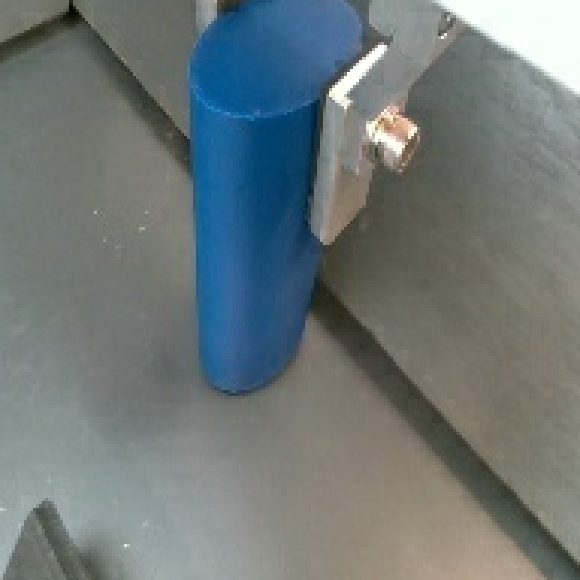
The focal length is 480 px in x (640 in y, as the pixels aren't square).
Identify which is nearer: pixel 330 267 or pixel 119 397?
pixel 119 397

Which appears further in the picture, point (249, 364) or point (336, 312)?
point (336, 312)

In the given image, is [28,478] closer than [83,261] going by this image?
Yes

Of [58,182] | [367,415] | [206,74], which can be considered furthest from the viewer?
[58,182]

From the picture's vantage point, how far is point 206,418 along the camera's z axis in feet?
0.603

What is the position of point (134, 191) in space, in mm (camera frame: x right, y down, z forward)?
(-78, -37, 229)

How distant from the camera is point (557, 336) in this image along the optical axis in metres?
0.171

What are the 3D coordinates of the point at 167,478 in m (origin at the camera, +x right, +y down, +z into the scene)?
(-0.045, 0.051, 0.172)

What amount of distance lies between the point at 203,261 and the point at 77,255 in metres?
0.086

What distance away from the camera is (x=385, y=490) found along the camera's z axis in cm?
18.2

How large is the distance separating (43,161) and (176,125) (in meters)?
0.070

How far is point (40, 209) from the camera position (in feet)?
0.712

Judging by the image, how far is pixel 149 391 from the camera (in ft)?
0.608

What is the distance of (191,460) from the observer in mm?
176

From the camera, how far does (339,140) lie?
119 millimetres

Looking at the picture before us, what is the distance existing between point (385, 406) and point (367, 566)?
0.047 metres

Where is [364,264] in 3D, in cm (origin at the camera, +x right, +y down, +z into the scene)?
(3.0, -0.8, 19.8)

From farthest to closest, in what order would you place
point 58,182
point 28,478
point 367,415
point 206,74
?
1. point 58,182
2. point 367,415
3. point 28,478
4. point 206,74

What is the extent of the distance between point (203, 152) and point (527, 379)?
128 mm

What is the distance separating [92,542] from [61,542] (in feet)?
0.124

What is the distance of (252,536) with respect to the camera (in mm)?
168

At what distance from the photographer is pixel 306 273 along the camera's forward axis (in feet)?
0.546

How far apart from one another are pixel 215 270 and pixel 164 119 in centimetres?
13.0
